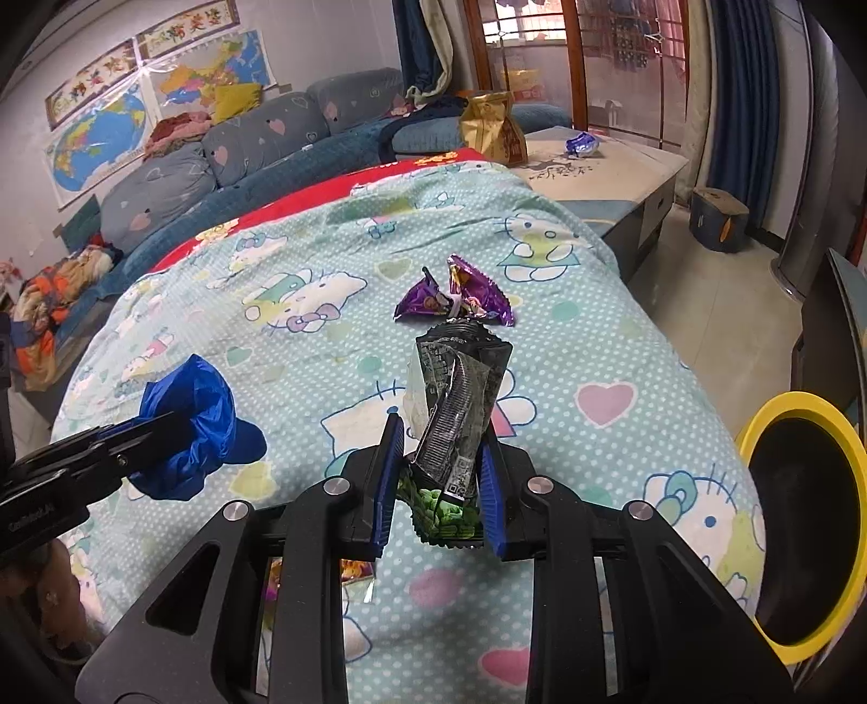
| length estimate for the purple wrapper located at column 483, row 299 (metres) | 0.06 |
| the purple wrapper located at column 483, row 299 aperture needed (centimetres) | 3 |
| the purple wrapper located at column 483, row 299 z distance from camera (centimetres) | 23 |
